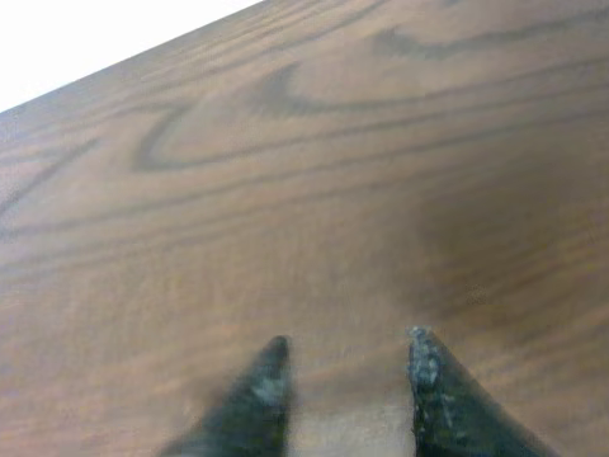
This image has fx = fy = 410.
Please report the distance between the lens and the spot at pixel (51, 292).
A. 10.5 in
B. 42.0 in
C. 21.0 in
A. 10.5 in
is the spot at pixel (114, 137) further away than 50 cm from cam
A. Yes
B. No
B. No
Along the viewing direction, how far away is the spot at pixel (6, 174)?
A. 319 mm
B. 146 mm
A. 319 mm
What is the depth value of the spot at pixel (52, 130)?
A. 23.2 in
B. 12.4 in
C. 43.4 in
B. 12.4 in
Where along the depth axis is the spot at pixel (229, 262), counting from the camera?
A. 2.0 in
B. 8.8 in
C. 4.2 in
B. 8.8 in
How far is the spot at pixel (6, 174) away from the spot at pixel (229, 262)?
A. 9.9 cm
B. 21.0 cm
B. 21.0 cm
